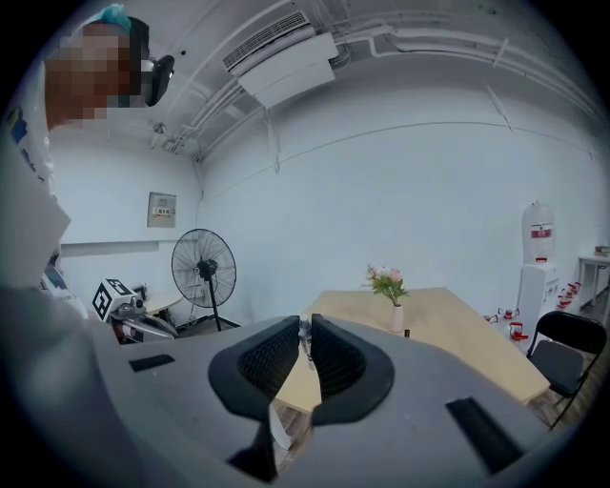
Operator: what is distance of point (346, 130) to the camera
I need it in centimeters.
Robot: 116.1cm
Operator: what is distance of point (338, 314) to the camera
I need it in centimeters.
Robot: 78.8cm
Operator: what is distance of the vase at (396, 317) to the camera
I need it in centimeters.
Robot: 50.9cm
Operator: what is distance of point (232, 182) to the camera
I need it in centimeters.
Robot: 186.1cm
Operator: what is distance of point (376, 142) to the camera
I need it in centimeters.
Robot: 105.3cm
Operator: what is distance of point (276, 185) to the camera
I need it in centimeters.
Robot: 150.7cm
